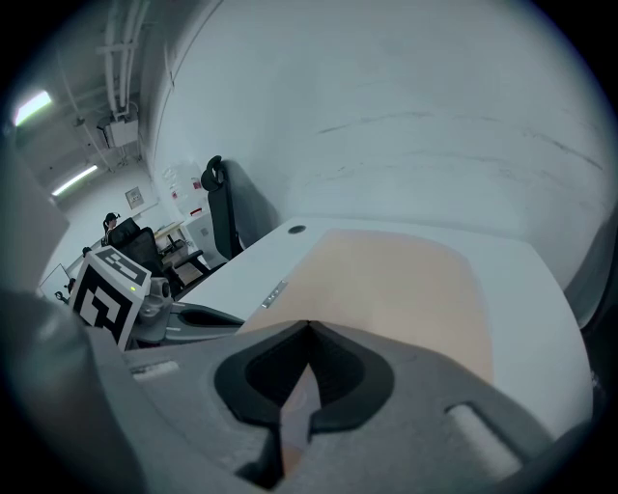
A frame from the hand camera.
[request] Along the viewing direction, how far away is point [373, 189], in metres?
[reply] The depth is 0.429 metres.
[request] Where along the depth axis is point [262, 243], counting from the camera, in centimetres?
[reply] About 50.0 centimetres.
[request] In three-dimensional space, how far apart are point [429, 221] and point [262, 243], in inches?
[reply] Approximately 22.0 inches.
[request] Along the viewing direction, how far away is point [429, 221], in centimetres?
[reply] Depth: 37.5 centimetres.
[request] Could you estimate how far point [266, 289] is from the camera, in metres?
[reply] Maybe 0.311 metres.
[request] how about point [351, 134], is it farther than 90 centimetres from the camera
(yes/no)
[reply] No
